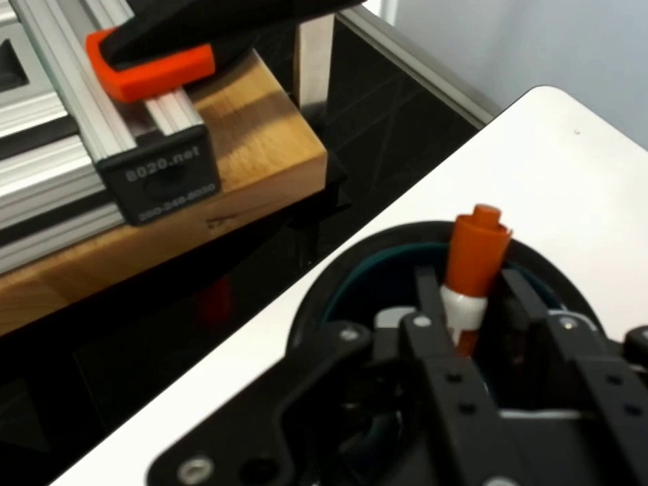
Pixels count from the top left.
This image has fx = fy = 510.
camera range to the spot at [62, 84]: 0.185 metres
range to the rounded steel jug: not in this picture
